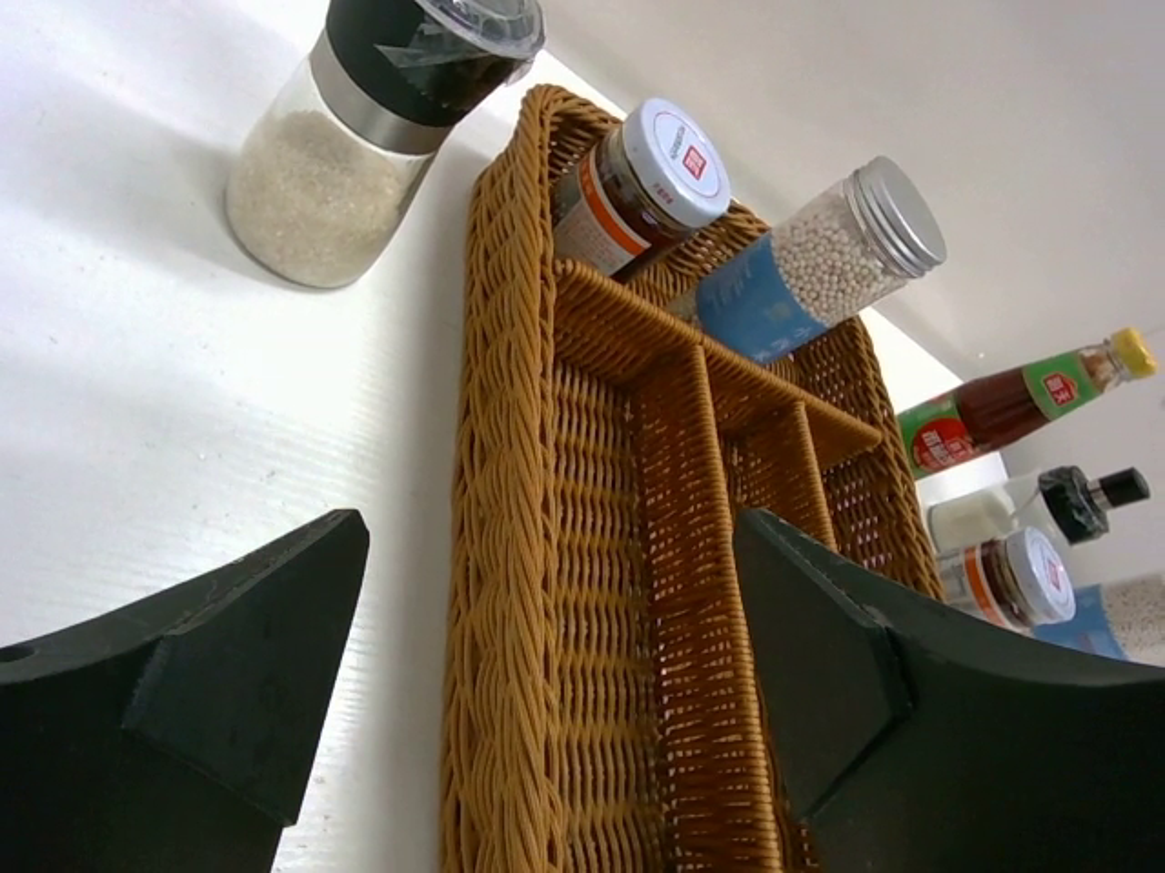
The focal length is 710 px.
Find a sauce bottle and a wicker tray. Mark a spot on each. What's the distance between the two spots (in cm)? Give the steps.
Sauce bottle: pixel (976, 419), depth ≈ 48.5 cm
Wicker tray: pixel (605, 732), depth ≈ 28.3 cm
Difference across the image ≈ 29.8 cm
Depth difference = 48.5 - 28.3 = 20.2 cm
Distance = sqrt(difference across the image^2 + depth difference^2) = sqrt(29.8^2 + 20.2^2) = 36.0 cm
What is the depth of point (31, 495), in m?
0.199
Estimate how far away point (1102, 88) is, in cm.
53.2
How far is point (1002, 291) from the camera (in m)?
0.731
